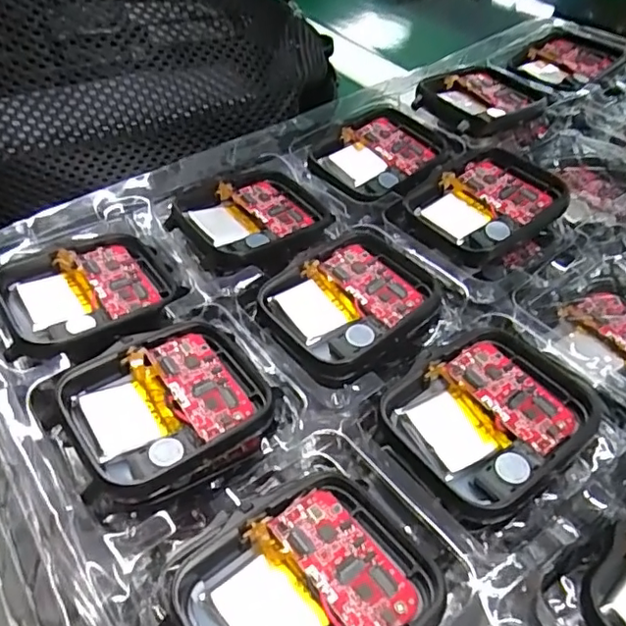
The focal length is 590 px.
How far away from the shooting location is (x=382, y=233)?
18.1cm

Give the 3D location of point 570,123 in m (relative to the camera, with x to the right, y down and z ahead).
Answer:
(0.101, -0.075, 0.230)

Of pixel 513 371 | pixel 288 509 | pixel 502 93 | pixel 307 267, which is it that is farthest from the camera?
pixel 502 93

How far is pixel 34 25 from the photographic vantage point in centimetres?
24.1

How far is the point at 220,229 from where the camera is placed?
0.184 metres

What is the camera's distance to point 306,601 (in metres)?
0.109

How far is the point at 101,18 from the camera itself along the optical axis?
25.0 cm

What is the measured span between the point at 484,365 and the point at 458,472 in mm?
30

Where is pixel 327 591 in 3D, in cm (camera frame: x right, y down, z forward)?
(0.3, 5.2, 10.9)

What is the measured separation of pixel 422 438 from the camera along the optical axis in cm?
13.3

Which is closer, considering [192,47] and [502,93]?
[502,93]

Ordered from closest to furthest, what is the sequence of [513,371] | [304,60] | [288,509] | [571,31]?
[288,509] < [513,371] < [571,31] < [304,60]

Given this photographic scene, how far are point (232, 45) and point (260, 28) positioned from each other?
21mm

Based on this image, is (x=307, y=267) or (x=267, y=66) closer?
(x=307, y=267)

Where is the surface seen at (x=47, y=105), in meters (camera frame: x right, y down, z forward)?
(-0.114, -0.089, 0.251)

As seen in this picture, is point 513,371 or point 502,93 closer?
point 513,371

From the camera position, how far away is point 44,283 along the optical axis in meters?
0.164

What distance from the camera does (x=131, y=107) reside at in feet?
0.865

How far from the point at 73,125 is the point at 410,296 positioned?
7.12 inches

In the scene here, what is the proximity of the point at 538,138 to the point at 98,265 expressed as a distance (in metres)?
0.169

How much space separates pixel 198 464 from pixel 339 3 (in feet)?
2.716

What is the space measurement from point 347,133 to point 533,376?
119mm

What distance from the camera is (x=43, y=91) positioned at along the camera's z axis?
24.8 cm
